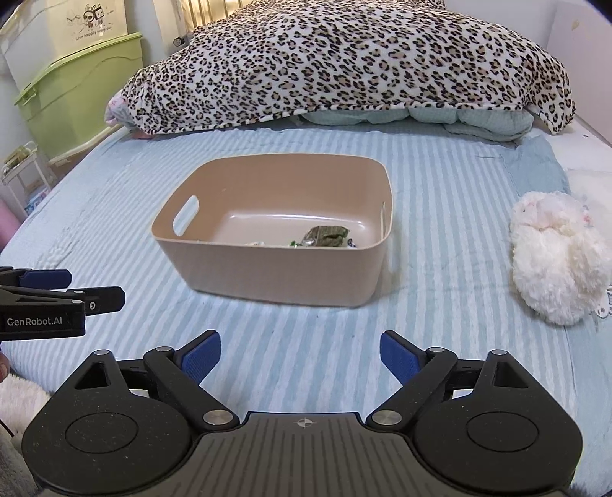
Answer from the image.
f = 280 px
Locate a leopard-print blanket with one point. <344, 61>
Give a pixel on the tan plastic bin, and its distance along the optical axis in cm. <275, 275>, 32 cm
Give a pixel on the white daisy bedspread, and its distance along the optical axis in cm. No white daisy bedspread in view
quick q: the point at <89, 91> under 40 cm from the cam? No
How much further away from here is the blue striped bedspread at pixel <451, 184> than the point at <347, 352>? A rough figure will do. 19 cm
